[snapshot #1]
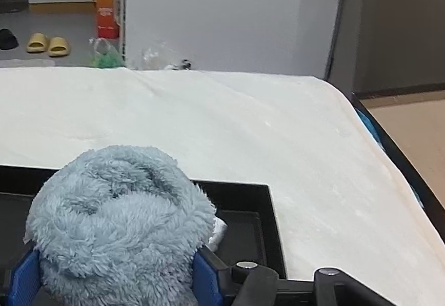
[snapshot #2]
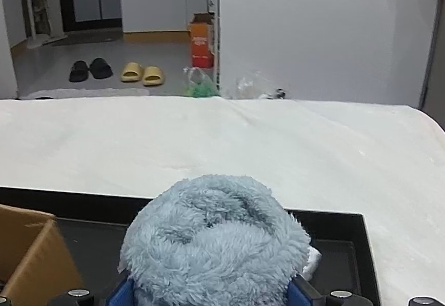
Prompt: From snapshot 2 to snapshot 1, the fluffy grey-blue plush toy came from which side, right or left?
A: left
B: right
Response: B

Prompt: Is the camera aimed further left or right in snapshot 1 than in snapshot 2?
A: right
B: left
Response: A

